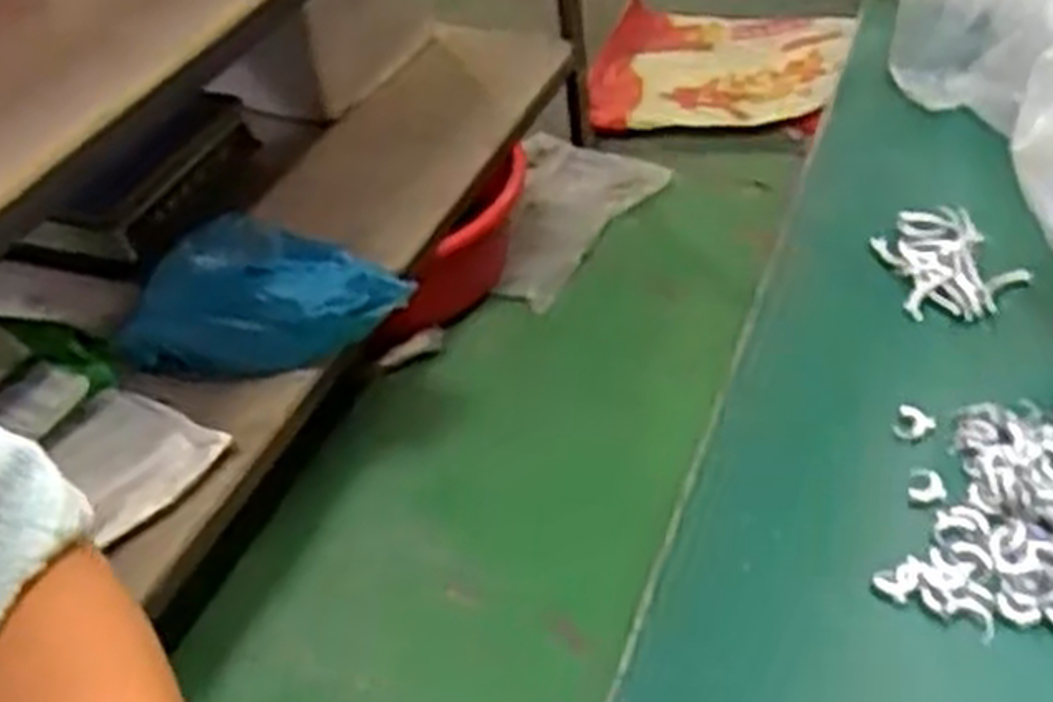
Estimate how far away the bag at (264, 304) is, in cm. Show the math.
Edges: (141, 295), (411, 295)
Actual size ≈ 28.2 cm
Size in pixels = 411 − 141 = 270 px
Focal length ≈ 1240 px
Distance = focal length × actual size ÷ size in pixels = 1240 × 28.2 ÷ 270 = 129.5 cm
